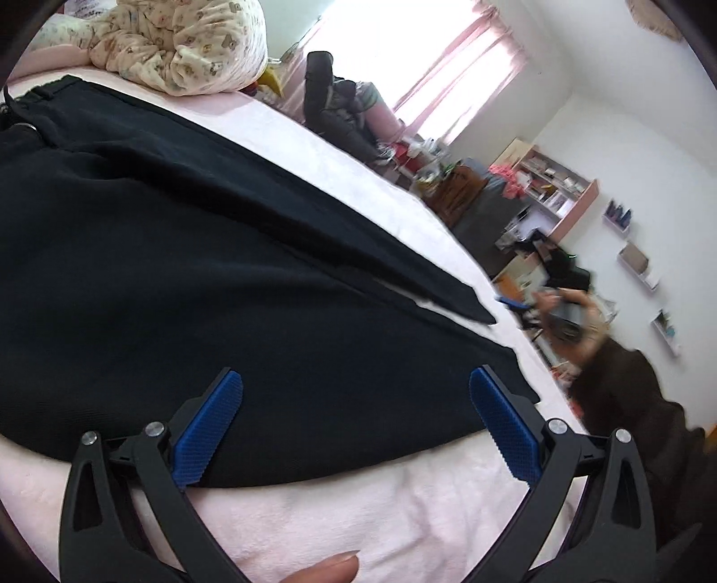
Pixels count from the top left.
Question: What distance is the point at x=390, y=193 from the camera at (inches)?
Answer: ~40.5 inches

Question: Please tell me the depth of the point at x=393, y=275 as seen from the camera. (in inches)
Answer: ~13.7 inches

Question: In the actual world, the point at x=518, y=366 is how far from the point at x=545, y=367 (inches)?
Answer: ~12.0 inches

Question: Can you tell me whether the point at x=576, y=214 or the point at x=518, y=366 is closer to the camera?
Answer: The point at x=518, y=366

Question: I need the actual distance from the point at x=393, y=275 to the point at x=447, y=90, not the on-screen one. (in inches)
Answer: ~103.1 inches

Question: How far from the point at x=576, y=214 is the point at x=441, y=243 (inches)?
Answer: ~84.8 inches

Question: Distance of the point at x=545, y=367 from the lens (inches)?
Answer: ~26.1 inches

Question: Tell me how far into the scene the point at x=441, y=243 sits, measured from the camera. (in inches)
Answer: ~35.8 inches

